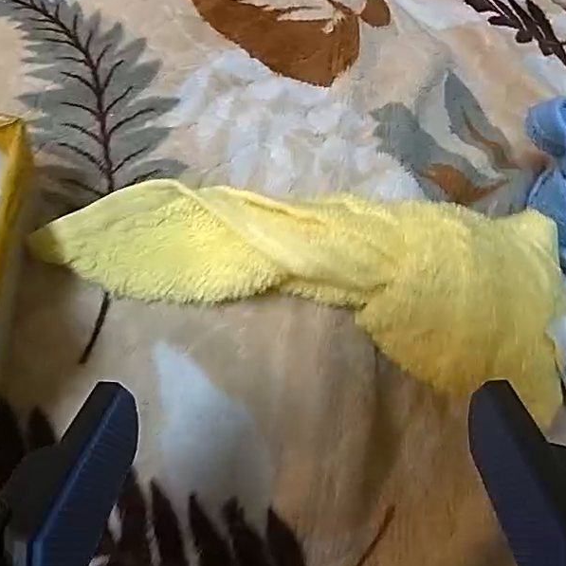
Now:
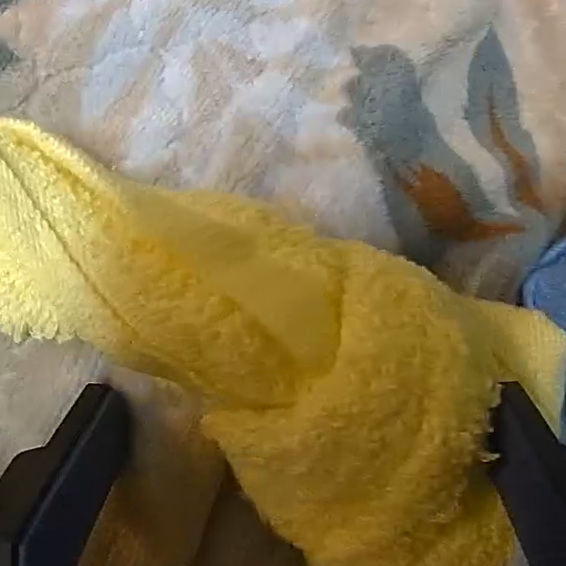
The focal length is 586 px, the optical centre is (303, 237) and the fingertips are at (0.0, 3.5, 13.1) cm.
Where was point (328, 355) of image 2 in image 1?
[406, 257]
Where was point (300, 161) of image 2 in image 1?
[365, 178]
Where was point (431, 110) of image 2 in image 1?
[428, 132]
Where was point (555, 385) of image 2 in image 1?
[549, 249]
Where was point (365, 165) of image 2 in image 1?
[401, 169]
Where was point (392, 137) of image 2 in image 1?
[410, 152]
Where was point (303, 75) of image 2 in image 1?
[349, 134]
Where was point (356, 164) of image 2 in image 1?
[396, 170]
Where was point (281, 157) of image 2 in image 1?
[354, 180]
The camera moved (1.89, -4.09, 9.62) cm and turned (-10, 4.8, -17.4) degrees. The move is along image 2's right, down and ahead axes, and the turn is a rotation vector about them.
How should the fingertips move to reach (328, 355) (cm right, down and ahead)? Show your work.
Same point in image 1: (406, 257)
Lens distortion: small
Without the rotation = (406, 257) rotated by (10, -4.8, 17.4) degrees = (362, 179)
Shift in y = 179 − 355 = -176 px
Pixels from centre = 179 − 237 = -58 px
Depth = (focal length × move down − pixels from centre × move ahead) ÷ shift = (586 × (-4.09) − (-58) × 9.62) ÷ (-176) = (-2396.74 − (-557.96)) ÷ (-176) = -1838.78 ÷ (-176) = 10.4 cm
Right of the camera = (x − centre x) × depth ÷ focal length = (328 − 303) × 10.4 ÷ 586 = 0.4 cm
Down from the camera = (y − centre y) × depth ÷ focal length = (355 − 237) × 10.4 ÷ 586 = 2.1 cm
Offset = (right, down, depth) − fingertips = (0.4, 2.1, 10.4) − (0.0, 3.5, 13.1) = (0.4, -1.4, -2.7) cm
Between the fingers? no
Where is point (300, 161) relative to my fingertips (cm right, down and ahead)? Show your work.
Same point in image 1: (365, 178)
Lens distortion: small
Without the rotation = (365, 178) rotated by (10, -4.8, 17.4) degrees = (348, 89)
Shift in y = 89 − 161 = -72 px
Pixels from centre = 89 − 237 = -148 px
Depth = (focal length × move down − pixels from centre × move ahead) ÷ shift = (586 × (-4.09) − (-148) × 9.62) ÷ (-72) = (-2396.74 − (-1423.76)) ÷ (-72) = -972.98 ÷ (-72) = 13.5 cm
Right of the camera = (x − centre x) × depth ÷ focal length = (300 − 303) × 13.5 ÷ 586 = -0.1 cm
Down from the camera = (y − centre y) × depth ÷ focal length = (161 − 237) × 13.5 ÷ 586 = -1.8 cm
Offset = (right, down, depth) − fingertips = (-0.1, -1.8, 13.5) − (0.0, 3.5, 13.1) = (-0.1, -5.3, 0.4) cm
Between the fingers? no
